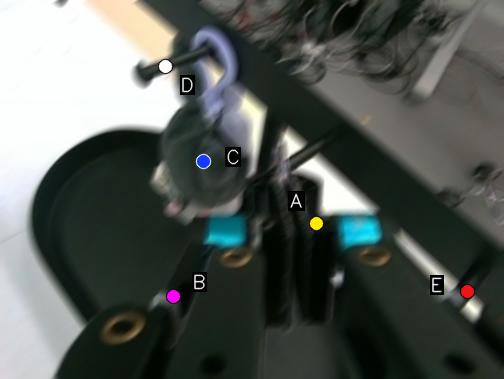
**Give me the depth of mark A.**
Estimated at 8.0 cm.

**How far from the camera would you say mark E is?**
That's 11.2 cm.

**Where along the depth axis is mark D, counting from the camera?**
About 13.7 cm from the camera.

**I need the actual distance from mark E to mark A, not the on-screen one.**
They're about 6.8 cm apart.

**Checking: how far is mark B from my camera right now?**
6.9 cm, roughly.

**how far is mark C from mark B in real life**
Best guess: 11.2 cm.

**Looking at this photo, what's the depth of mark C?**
Maybe 17.5 cm.

